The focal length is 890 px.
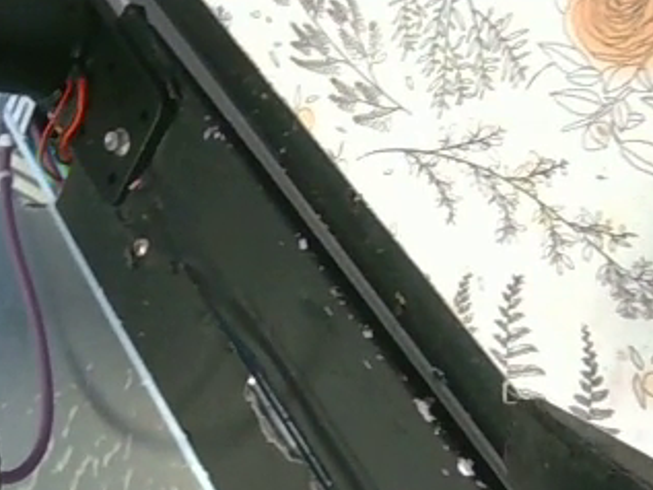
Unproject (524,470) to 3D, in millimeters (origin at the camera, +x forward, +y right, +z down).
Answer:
(145, 32, 37)

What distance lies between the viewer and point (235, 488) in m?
0.40

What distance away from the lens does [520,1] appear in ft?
1.01

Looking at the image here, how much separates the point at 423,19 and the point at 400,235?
0.08 m

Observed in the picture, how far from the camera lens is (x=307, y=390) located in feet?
1.22

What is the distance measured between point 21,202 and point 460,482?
337 millimetres

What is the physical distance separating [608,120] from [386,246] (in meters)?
0.10

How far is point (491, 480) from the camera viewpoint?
1.035 ft

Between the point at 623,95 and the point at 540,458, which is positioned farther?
the point at 623,95

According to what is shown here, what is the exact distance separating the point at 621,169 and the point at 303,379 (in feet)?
0.51

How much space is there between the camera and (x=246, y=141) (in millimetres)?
400

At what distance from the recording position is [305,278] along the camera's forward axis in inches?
14.64

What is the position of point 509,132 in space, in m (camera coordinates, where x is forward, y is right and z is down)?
(0.309, 0.061, -0.037)

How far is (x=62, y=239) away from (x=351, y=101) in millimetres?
222

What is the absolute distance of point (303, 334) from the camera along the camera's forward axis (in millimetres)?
373

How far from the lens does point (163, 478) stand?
0.43 metres

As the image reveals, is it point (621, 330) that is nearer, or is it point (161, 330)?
point (621, 330)

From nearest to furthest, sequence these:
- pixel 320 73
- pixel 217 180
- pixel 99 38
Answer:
pixel 320 73 < pixel 217 180 < pixel 99 38

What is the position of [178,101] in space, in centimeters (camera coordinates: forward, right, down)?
(42.9, -7.2, -6.8)

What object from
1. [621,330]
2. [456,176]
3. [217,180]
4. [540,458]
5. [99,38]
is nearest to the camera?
[540,458]

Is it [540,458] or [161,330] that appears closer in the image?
[540,458]

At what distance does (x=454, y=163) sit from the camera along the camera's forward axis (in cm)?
32.5

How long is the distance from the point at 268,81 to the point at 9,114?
0.768ft
